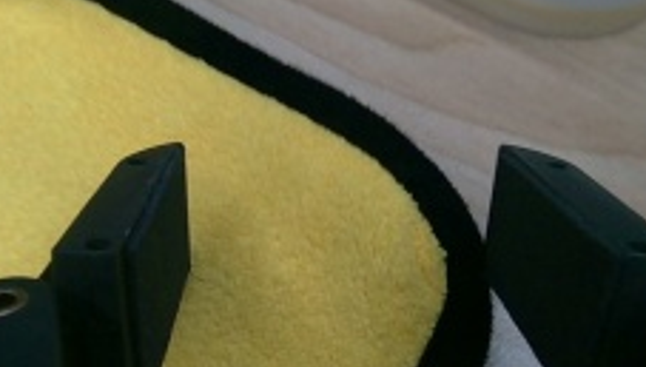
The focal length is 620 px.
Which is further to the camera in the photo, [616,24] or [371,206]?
[616,24]

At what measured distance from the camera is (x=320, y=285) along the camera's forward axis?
113 millimetres

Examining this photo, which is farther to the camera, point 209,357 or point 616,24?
point 616,24

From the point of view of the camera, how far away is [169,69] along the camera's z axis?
13.8 cm

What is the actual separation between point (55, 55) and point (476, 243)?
0.10 meters

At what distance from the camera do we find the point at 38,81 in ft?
0.43

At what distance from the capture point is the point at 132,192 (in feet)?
0.26

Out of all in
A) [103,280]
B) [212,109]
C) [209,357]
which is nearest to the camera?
[103,280]

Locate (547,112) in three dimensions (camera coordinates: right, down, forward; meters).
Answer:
(0.051, -0.016, 0.143)

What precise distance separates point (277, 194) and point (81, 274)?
0.06 meters

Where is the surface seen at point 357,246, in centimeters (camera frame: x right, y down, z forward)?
(0.6, 1.2, 11.7)

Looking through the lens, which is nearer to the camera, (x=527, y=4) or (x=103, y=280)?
(x=103, y=280)

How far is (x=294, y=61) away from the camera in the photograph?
147mm

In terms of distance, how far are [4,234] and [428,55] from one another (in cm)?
10.1

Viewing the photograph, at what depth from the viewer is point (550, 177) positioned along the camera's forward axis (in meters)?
0.09

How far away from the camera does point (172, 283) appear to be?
8.4cm

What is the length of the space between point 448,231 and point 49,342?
8.3 centimetres

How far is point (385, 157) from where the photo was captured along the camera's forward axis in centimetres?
13.0

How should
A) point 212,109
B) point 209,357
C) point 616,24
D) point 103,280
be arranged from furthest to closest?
point 616,24
point 212,109
point 209,357
point 103,280

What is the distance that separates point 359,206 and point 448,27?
6.0 cm

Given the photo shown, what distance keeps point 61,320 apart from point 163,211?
0.02m

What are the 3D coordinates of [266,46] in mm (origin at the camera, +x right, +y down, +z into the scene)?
(-14, -33, 149)

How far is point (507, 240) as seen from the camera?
0.309 ft
